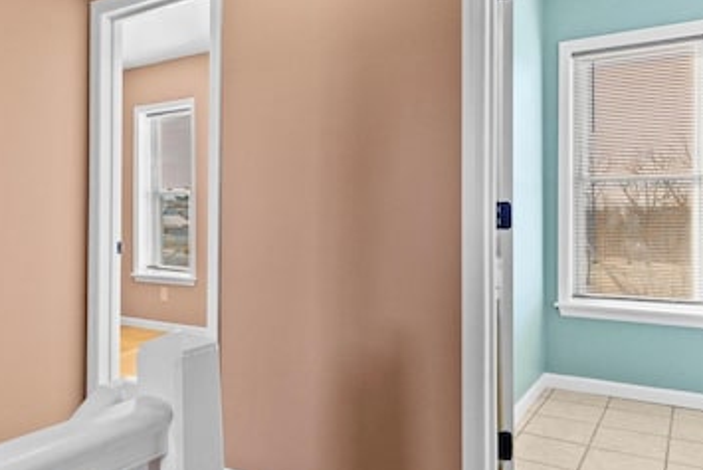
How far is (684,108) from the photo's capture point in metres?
3.59

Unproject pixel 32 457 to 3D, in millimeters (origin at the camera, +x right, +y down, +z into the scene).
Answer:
(-292, 203, 515)

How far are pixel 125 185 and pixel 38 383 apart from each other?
324 centimetres

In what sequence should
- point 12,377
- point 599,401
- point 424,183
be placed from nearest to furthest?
point 424,183, point 12,377, point 599,401

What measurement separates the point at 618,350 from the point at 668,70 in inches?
66.8

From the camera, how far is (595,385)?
381 cm

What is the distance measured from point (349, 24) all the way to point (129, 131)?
13.4 feet

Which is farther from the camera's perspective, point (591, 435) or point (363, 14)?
point (591, 435)

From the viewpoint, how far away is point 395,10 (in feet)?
6.65

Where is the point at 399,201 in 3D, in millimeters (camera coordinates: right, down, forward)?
(157, -117, 2032)

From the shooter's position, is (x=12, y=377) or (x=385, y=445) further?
(x=12, y=377)

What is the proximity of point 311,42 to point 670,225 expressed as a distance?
8.54ft

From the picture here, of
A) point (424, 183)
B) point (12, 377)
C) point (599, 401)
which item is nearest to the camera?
point (424, 183)

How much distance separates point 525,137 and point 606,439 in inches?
65.0

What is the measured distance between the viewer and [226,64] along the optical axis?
7.80 ft

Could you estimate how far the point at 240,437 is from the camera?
2.36 metres

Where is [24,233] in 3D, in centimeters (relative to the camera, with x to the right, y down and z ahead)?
(-151, -1, 257)

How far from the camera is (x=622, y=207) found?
3.76 m

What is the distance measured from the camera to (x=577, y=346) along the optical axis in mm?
3856

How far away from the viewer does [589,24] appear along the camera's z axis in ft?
12.3

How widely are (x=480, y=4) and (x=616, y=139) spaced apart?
7.44 ft

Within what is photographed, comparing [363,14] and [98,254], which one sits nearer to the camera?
[363,14]

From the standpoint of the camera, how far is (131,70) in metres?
5.51
